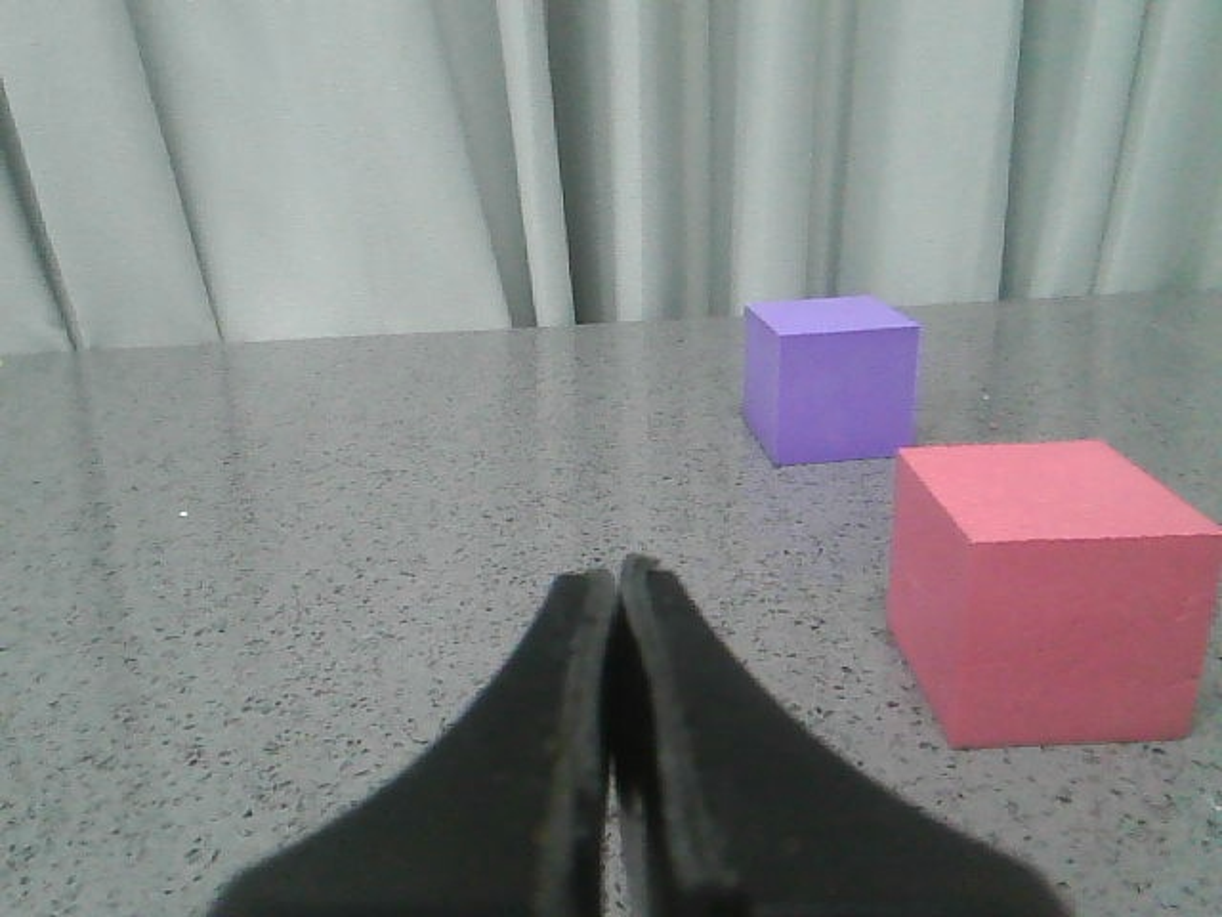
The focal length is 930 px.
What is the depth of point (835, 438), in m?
0.409
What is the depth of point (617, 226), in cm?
65.3
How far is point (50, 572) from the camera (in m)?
0.348
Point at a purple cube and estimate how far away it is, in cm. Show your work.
Pixel: (831, 377)
Edges: (743, 381), (915, 381)
Size in the image = 915 - 743 = 172 px
Real size ≈ 8.0 cm
Distance = focal length · real size / size in the image = 930 · 8.0 / 172 = 43.3 cm
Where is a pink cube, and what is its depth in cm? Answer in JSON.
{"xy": [1041, 589], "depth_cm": 22.3}
